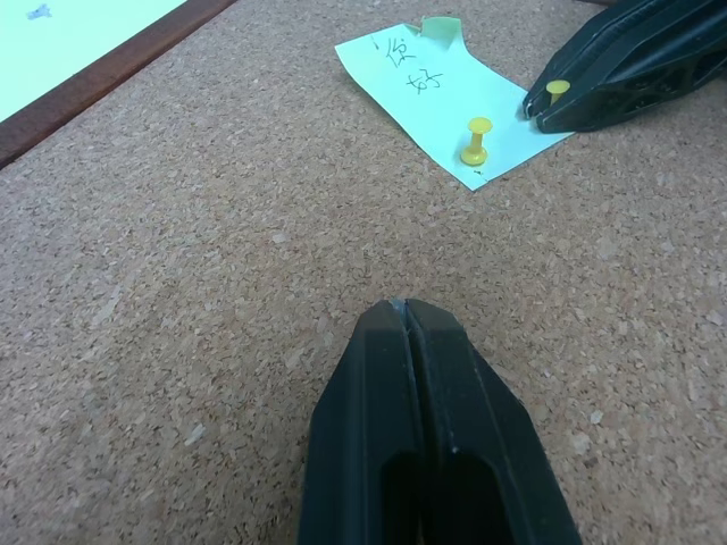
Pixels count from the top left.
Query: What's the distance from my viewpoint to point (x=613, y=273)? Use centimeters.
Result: 11.1
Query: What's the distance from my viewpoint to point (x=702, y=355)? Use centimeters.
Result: 9.7
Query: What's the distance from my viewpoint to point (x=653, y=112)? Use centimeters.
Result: 14.8
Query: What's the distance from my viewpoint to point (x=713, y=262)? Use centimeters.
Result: 11.2
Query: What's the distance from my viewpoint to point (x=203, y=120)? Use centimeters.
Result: 15.2
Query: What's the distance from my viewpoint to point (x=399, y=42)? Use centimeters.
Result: 17.3
